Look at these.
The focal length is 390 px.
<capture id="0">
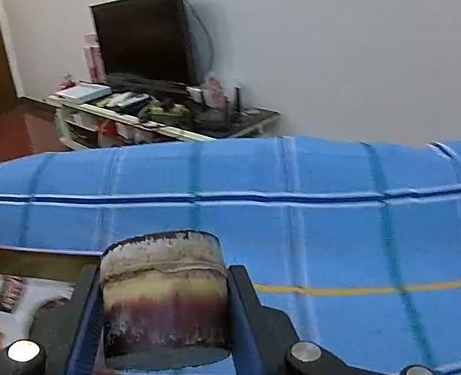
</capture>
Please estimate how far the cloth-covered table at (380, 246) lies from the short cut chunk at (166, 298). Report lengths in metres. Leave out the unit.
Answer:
0.23
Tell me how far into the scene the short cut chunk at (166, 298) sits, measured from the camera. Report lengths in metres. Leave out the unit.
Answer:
0.10
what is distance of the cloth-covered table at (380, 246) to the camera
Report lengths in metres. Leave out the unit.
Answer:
0.29
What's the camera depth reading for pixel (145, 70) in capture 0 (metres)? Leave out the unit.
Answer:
1.90
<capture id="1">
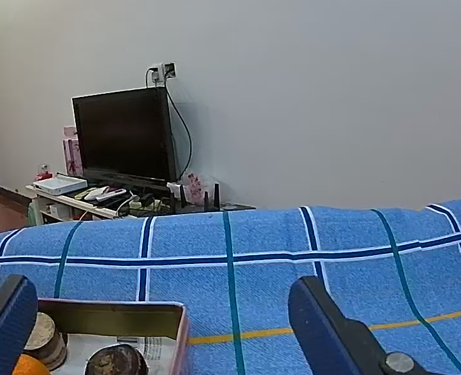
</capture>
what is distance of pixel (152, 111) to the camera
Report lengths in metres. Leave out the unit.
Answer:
1.77
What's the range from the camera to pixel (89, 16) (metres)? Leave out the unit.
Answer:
2.13
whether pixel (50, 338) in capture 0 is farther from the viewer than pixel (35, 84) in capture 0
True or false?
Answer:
False
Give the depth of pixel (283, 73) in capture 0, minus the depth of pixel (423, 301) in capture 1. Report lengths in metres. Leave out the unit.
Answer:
1.20
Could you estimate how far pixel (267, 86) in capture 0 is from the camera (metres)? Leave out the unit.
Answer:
1.60
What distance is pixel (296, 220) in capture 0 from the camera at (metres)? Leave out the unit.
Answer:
0.31
